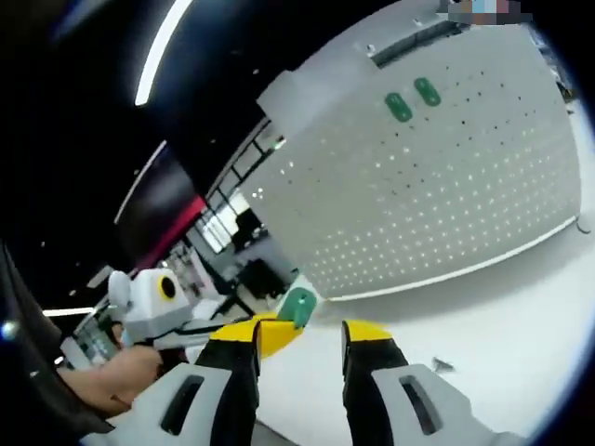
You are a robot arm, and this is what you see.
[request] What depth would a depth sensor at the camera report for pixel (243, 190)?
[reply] 43.6 centimeters
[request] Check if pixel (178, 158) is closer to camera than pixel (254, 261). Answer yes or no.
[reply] Yes
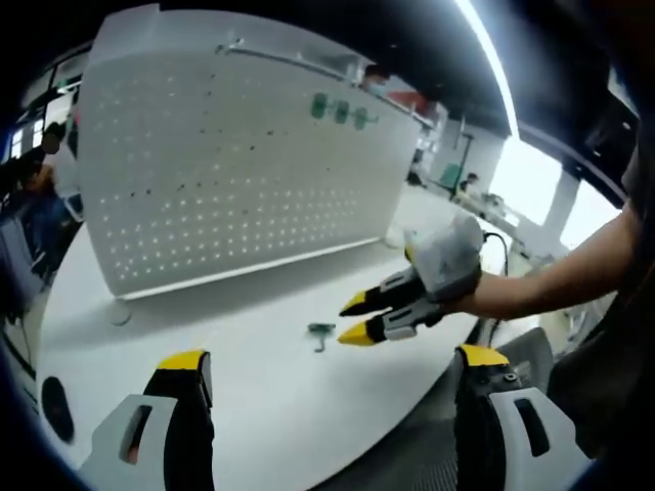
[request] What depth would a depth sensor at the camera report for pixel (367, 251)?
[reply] 58.3 centimeters
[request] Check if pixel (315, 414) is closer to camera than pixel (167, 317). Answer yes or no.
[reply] Yes
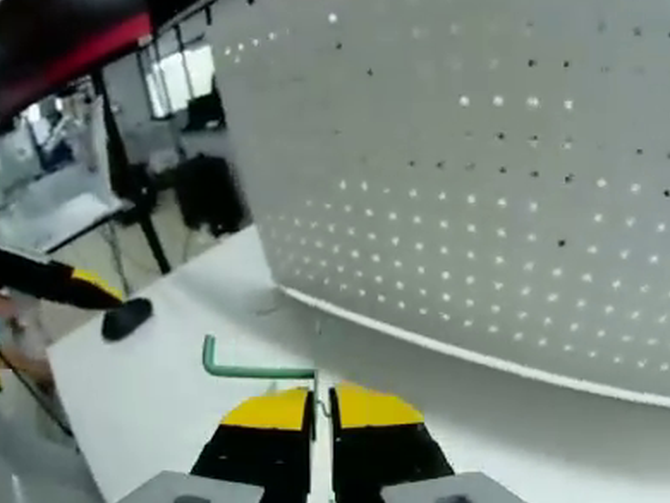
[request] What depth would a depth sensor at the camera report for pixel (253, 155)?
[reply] 41.4 centimeters
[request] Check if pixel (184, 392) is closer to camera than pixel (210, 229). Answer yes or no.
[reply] Yes
